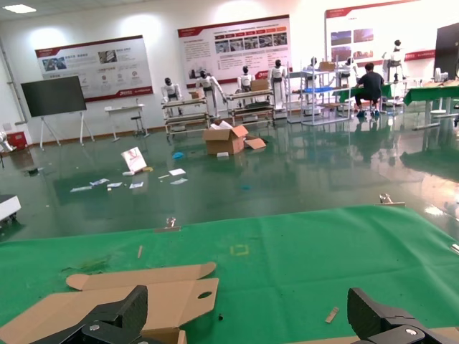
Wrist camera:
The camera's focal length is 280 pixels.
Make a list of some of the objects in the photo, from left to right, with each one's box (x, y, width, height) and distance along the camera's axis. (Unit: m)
1. flattened cardboard box: [0, 262, 219, 82]; 0.480 m
2. red box: [7, 132, 20, 18]; 6.380 m
3. black display screen: [22, 76, 65, 41]; 6.272 m
4. wall poster board: [35, 36, 118, 66]; 6.547 m
5. metal rack: [161, 98, 49, 42]; 6.454 m
6. white humanoid robot: [161, 77, 22, 40]; 6.841 m
7. white paper sheet: [169, 168, 17, 8]; 4.019 m
8. wall poster board: [178, 15, 113, 72]; 6.698 m
9. white humanoid robot: [196, 70, 31, 48]; 6.828 m
10. metal rack: [227, 90, 48, 36]; 6.581 m
11. white humanoid robot: [237, 66, 18, 26]; 6.699 m
12. white humanoid robot: [268, 59, 19, 51]; 6.680 m
13. metal rack: [301, 68, 50, 58]; 6.154 m
14. wall poster board: [326, 0, 118, 66]; 6.261 m
15. white humanoid robot: [340, 57, 19, 30]; 6.280 m
16. white humanoid robot: [382, 39, 24, 43]; 6.147 m

